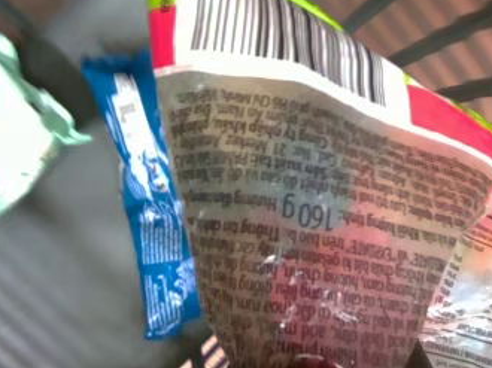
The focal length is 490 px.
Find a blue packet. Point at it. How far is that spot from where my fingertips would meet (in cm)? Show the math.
Where the fingertips would meet: pixel (315, 335), depth ~ 9.5 cm
Blue packet: pixel (118, 75), depth ~ 31.2 cm
Ahead = object depth - fingertip depth = 31.2 - 9.5 = 21.7 cm
Right of the fingertips ~ -13.0 cm
Down from the fingertips ~ -9.1 cm
Total distance = sqrt(ahead**2 + right**2 + down**2) = sqrt(21.7**2 + (-13.0)**2 + (-9.1)**2) = 26.9 cm
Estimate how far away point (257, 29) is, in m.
0.082
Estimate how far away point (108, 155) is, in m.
0.342
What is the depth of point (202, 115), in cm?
7.7
